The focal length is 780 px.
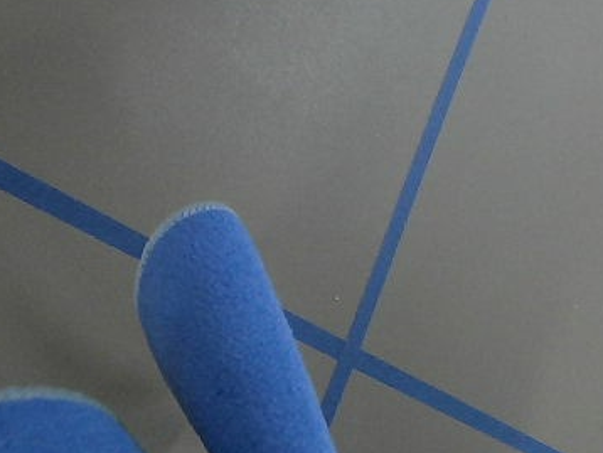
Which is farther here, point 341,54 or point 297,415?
point 341,54

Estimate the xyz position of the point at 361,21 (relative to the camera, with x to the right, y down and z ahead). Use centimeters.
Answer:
(3.0, -10.3, 38.8)

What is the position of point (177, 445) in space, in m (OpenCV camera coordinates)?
(-0.053, 0.094, 0.340)

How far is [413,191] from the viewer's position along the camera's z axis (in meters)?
0.409

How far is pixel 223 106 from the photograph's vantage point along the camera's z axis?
34.8 centimetres

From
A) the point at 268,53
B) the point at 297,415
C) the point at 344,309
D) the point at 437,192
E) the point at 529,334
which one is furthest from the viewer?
the point at 529,334

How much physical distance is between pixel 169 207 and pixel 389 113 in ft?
0.427

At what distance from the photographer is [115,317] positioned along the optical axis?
32.4cm

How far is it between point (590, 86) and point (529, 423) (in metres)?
0.209

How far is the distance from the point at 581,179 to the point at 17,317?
340 mm

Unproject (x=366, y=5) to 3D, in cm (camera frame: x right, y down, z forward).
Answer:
(3.3, -11.1, 39.0)

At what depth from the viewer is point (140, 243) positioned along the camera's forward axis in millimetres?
328

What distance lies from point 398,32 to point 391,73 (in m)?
0.022

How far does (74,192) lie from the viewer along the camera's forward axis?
0.313 metres

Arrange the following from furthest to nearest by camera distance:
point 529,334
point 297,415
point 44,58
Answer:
point 529,334 > point 44,58 > point 297,415

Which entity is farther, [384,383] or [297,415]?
[384,383]

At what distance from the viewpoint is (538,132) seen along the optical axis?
1.510 ft

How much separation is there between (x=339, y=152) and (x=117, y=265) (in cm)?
12.3

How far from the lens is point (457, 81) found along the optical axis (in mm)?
424

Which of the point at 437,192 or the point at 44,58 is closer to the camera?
the point at 44,58

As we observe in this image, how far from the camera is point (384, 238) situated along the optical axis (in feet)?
1.309

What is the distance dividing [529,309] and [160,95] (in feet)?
0.830

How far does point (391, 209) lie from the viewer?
401 millimetres
